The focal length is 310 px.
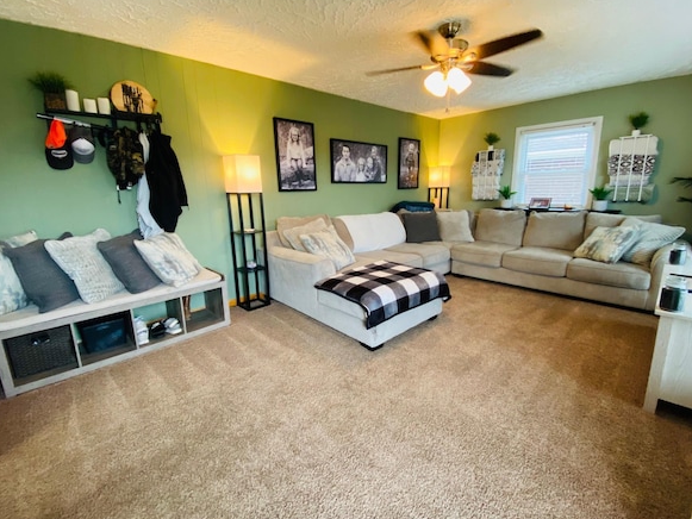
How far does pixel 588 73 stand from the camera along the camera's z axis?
3266 millimetres

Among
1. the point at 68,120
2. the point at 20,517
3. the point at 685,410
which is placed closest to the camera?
the point at 20,517

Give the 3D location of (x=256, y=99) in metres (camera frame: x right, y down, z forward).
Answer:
(-0.97, -1.74, 3.33)

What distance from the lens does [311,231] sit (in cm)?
336

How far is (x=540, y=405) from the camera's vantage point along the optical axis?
1.80 metres

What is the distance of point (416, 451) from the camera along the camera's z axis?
4.97 feet

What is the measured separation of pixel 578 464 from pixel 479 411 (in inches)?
18.2

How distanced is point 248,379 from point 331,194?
8.90 ft

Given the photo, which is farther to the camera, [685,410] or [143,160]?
[143,160]

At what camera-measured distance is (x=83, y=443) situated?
1.63m

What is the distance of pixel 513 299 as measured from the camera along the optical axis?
341cm

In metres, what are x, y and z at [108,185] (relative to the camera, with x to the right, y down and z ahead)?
(-2.00, -0.63, 2.63)

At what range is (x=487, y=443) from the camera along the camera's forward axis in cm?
155

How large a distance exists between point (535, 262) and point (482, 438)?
8.54 ft

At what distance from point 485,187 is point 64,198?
517 centimetres

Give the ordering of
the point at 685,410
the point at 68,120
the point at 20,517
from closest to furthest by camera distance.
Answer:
the point at 20,517 → the point at 685,410 → the point at 68,120

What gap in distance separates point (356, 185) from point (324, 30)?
7.45 feet

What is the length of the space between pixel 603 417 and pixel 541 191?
3.76 meters

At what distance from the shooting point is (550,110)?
167 inches

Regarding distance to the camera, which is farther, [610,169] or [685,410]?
[610,169]

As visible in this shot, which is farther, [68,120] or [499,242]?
[499,242]

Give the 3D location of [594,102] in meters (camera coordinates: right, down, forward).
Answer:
(3.18, -2.01, 3.87)

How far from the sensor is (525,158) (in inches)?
182
